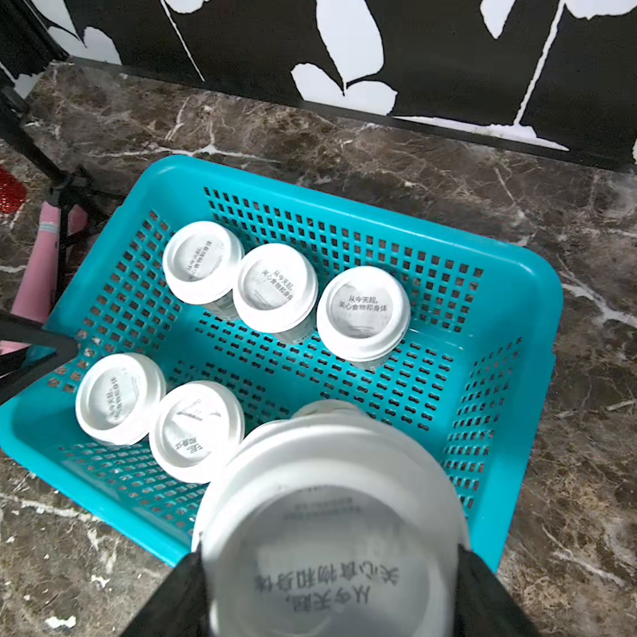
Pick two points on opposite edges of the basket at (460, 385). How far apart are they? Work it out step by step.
True size ≈ 35.3 cm
Opposite edges: (46, 323), (529, 456)
Size in the image = sqrt((529 - 46)^2 + (456 - 323)^2) = 501 px
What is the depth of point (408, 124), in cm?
45.6
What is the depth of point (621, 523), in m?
0.290
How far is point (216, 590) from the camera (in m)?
0.085
